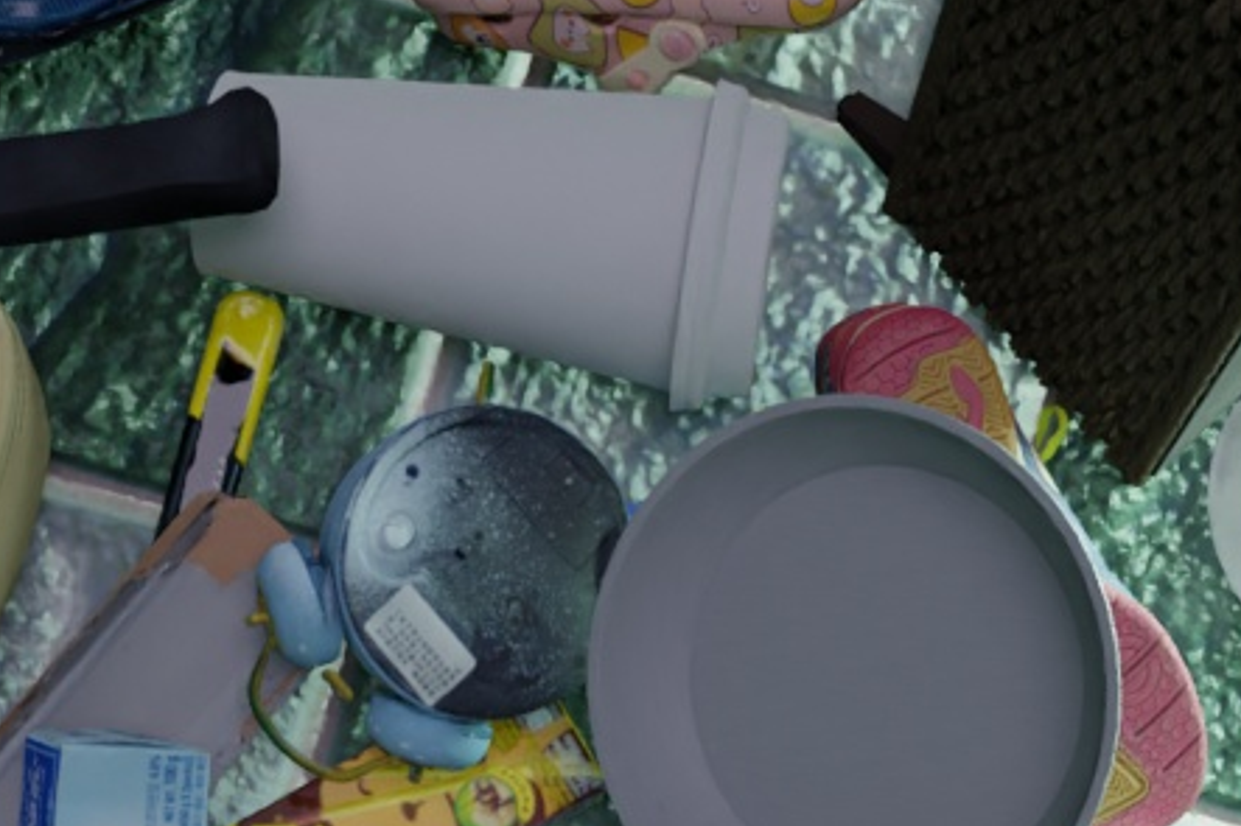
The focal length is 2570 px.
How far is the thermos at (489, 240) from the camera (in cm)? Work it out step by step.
Edge pixels: (194, 221), (766, 300)
Actual span parallel to the image plane ≈ 22.8 cm
Span in pixels = √((766 − 194)² + (300 − 221)²) = 577 px
Distance from the camera = focal length × actual span ÷ span in pixels = 2570 × 22.8 ÷ 577 = 101.6 cm
